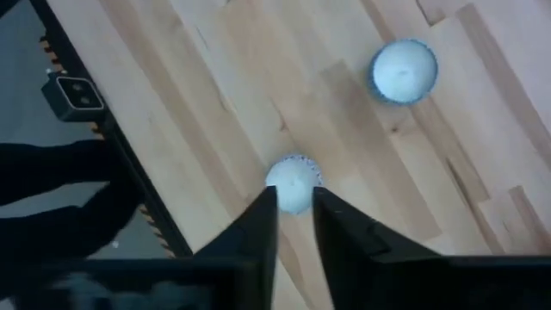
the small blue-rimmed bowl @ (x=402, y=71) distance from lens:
26.3 cm.
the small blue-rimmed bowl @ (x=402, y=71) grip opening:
6.3 cm.
